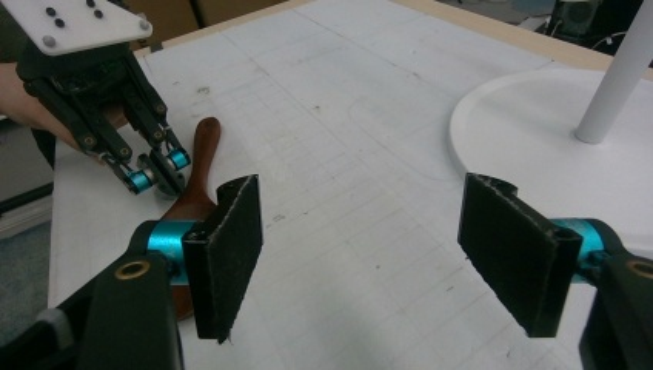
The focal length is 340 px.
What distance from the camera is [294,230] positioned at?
243mm

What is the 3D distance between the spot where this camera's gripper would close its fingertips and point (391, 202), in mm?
143

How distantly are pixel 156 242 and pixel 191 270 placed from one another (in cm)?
1.4

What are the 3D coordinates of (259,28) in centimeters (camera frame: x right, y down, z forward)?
(-10.7, -24.8, 53.1)

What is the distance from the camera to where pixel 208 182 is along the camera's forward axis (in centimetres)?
29.1

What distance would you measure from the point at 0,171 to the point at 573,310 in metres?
2.052

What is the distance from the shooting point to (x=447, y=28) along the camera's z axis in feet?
1.470

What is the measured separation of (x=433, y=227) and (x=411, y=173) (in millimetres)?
54

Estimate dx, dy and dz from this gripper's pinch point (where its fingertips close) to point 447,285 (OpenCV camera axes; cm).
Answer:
(6.3, 5.4, 8.7)

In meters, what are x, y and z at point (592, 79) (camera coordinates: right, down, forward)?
(0.245, -0.097, 0.306)

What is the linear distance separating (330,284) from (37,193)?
158.5 centimetres

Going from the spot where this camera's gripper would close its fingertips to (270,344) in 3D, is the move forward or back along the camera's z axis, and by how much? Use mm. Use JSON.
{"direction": "forward", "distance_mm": 77}

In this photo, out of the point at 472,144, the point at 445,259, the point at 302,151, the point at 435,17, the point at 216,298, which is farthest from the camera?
the point at 435,17

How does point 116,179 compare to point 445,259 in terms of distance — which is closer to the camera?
point 445,259

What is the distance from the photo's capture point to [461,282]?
200 mm

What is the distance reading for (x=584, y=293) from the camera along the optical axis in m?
0.186

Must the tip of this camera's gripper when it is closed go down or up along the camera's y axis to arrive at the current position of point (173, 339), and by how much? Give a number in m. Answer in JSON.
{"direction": "down", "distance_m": 0.016}

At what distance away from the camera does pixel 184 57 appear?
1.599 ft

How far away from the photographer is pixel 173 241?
7.6 cm

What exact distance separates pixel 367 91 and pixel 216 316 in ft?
1.066

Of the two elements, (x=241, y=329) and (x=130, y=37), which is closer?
(x=241, y=329)

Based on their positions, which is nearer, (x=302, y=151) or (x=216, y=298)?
(x=216, y=298)

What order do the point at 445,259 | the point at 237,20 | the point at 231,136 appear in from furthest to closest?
1. the point at 237,20
2. the point at 231,136
3. the point at 445,259

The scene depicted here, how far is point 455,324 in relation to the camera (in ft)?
0.604

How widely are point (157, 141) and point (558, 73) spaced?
1.203 feet

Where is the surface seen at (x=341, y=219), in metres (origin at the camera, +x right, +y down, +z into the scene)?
(0.010, 0.026, 0.244)

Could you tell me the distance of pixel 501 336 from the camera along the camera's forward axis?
0.177 m
